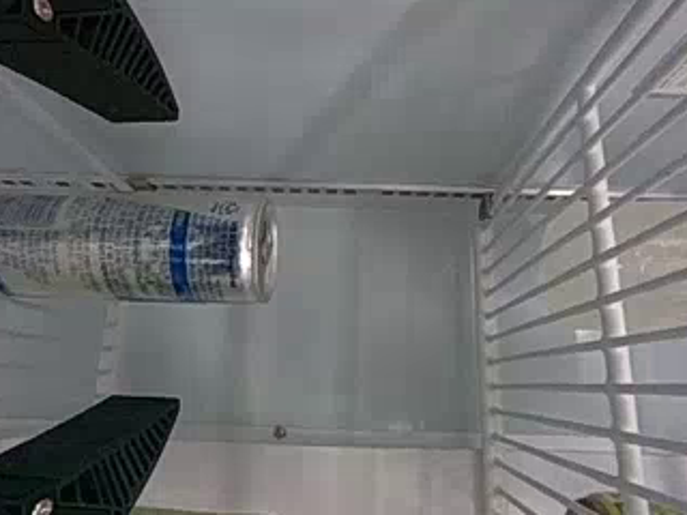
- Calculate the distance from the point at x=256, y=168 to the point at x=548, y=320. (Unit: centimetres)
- approx. 21.7 cm
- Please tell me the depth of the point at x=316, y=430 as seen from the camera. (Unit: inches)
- approx. 13.9 in
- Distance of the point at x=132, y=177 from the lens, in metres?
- approx. 0.351 m
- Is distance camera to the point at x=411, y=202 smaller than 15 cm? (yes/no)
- no
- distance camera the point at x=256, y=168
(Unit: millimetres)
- approx. 336 mm
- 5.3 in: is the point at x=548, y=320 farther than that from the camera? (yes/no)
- yes
